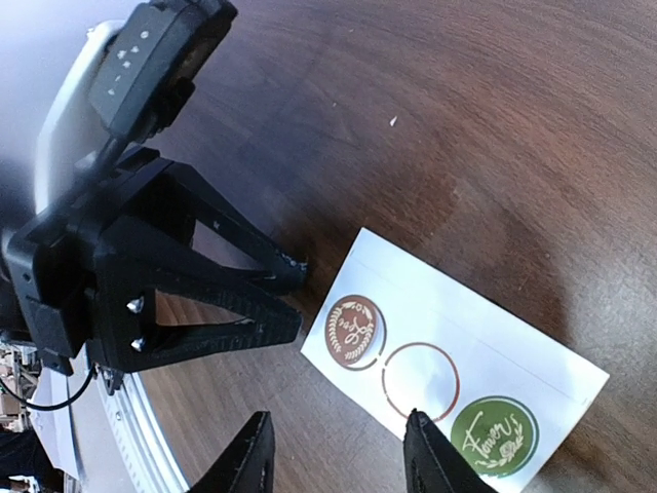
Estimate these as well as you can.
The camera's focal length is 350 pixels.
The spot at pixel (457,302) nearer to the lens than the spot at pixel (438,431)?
no
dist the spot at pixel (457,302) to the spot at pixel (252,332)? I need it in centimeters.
approx. 8.0cm
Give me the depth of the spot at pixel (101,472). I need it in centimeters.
approx. 35.5cm
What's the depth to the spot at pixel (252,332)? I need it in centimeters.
approx. 13.2cm
